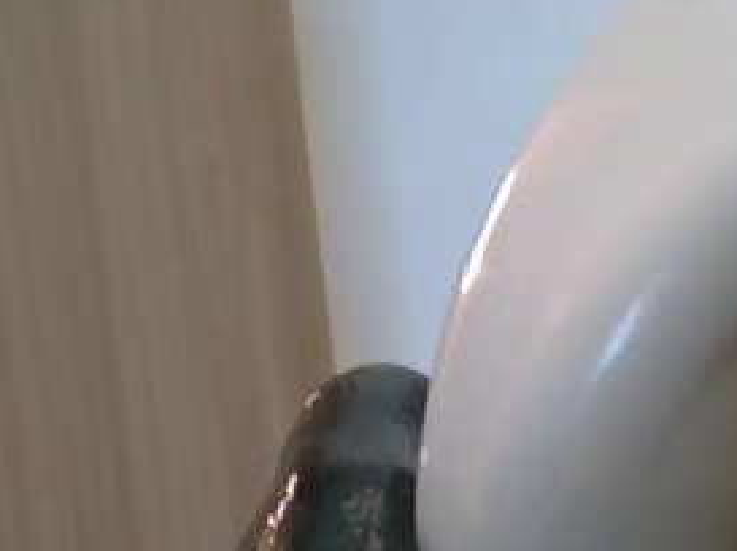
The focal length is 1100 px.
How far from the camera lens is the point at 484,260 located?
63 millimetres

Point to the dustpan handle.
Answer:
[651, 352]

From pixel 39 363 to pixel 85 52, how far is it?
0.231 meters

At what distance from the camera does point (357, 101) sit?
88.0 centimetres

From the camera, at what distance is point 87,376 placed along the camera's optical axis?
0.786m

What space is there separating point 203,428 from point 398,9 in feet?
1.160

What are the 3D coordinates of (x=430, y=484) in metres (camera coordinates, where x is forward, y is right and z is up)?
(0.062, 0.004, -0.012)

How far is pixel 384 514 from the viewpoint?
63 millimetres

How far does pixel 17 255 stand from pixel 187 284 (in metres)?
0.144

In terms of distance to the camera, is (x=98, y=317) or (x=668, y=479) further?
(x=98, y=317)

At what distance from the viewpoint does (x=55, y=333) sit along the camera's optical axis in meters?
0.774

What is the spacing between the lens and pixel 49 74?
798 mm

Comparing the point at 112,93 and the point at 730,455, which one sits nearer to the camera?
the point at 730,455

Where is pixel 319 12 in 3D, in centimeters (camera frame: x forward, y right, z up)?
(89.7, -3.9, 20.9)

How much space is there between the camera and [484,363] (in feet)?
0.199

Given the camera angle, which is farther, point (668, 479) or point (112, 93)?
point (112, 93)

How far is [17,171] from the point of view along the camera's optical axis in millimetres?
774

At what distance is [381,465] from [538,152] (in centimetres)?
2.1
